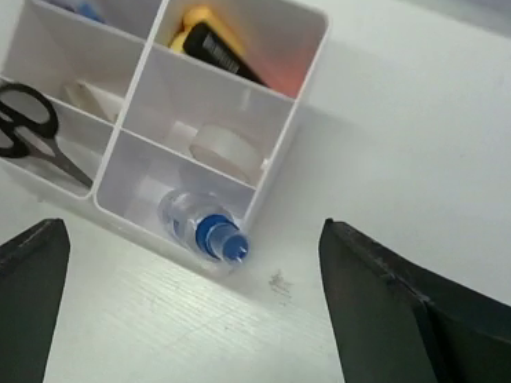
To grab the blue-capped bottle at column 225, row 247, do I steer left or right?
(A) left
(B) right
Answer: (B) right
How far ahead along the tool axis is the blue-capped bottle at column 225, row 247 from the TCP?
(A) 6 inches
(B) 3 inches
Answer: (B) 3 inches
